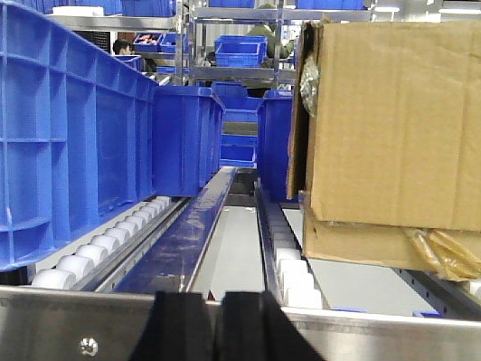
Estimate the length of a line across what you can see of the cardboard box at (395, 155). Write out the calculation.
True size ~ 19.0 cm
Edge pixels: (395, 23), (395, 267)
Size in pixels = 267 - 23 = 244 px
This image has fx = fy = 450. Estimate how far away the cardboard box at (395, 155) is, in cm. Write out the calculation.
Distance = focal length * true size / size in pixels = 450 * 19.0 / 244 = 35.0 cm
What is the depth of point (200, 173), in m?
0.716
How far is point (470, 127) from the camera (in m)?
0.339
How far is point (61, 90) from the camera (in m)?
0.343
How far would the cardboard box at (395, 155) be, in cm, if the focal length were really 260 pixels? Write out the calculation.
Distance = focal length * true size / size in pixels = 260 * 19.0 / 244 = 20.2 cm
